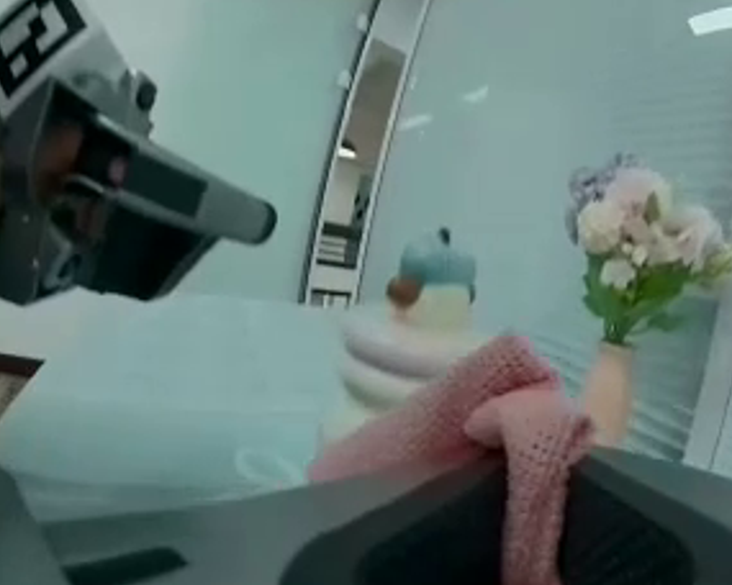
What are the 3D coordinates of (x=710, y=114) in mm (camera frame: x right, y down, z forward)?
(395, -221, 307)

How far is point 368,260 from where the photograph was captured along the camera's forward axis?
129.5cm

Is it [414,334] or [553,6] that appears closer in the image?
[414,334]

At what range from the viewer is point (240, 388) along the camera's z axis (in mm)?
462

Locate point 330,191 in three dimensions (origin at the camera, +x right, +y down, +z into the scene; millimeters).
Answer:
(-211, -544, 2173)

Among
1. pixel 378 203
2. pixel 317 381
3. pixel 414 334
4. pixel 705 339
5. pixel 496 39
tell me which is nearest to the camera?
pixel 414 334

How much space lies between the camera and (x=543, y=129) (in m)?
0.596

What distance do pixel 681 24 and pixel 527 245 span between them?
43.3 cm

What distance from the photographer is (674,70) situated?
0.352 m

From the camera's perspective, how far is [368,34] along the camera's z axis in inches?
79.45

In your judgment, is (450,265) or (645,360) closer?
(450,265)

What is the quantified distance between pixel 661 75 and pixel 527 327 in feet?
1.478

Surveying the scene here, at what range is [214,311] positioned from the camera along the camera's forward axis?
0.745 meters

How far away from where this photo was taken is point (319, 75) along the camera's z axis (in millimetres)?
2000

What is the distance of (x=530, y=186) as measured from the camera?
0.617 meters

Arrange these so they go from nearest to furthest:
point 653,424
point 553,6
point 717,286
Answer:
point 717,286 → point 653,424 → point 553,6

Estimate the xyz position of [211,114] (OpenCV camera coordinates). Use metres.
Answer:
(-0.800, -0.832, 1.896)

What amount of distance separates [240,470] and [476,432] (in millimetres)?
273

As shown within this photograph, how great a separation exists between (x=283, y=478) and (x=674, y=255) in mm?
357

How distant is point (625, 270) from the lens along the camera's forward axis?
239 mm

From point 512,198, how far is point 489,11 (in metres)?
0.558

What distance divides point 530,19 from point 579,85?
270 mm

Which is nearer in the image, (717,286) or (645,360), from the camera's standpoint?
(717,286)
